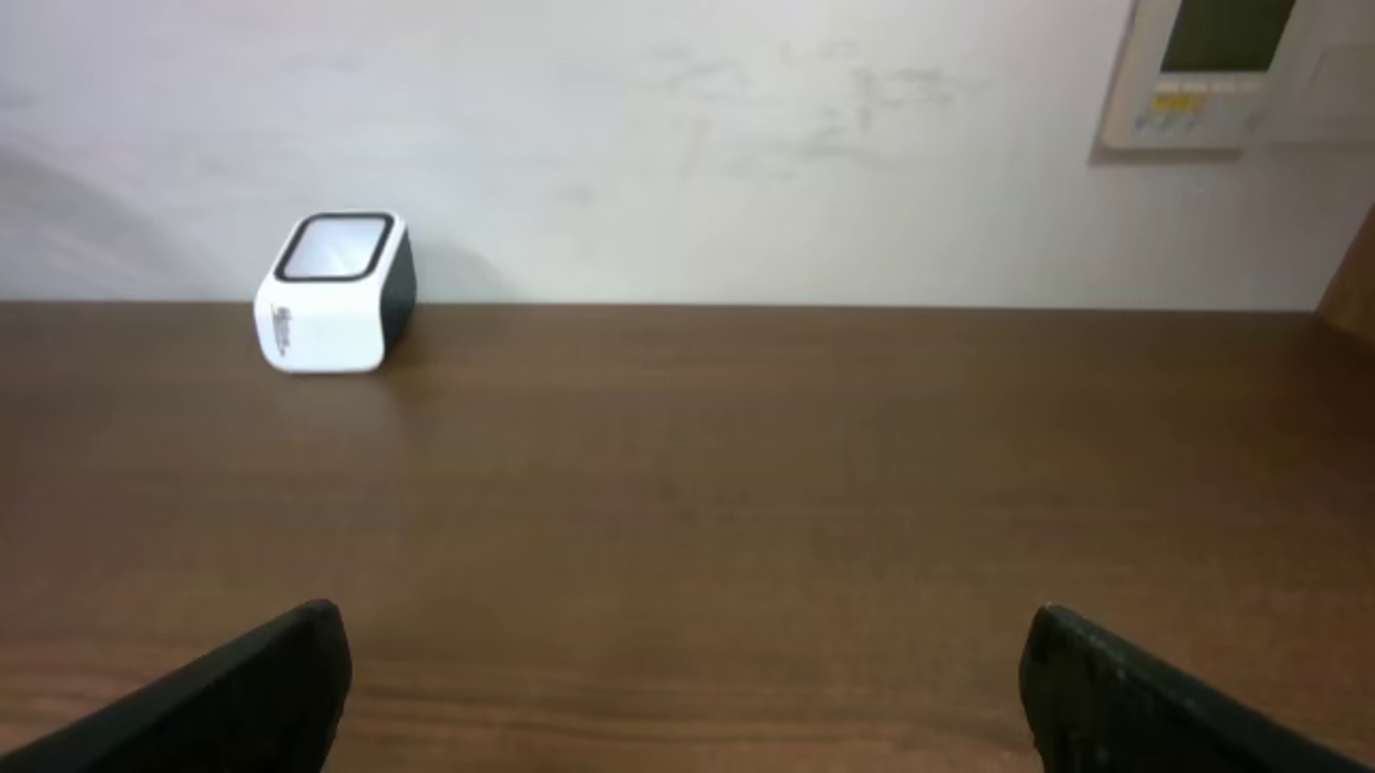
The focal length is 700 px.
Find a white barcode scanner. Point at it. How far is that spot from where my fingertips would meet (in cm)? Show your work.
Where the fingertips would meet: pixel (679, 640), depth: about 9.5 cm
White barcode scanner: pixel (336, 293), depth: about 49.0 cm
Forward = object depth - fingertip depth = 49.0 - 9.5 = 39.5 cm
Right of the fingertips: about -24.4 cm
Down from the fingertips: about -10.0 cm
Straight-line distance = sqrt(forward^2 + right^2 + down^2) = sqrt(39.5^2 + (-24.4)^2 + (-10.0)^2) = 47.5 cm
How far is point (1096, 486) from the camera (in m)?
0.40
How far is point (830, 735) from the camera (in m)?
0.26
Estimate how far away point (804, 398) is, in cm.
48.4
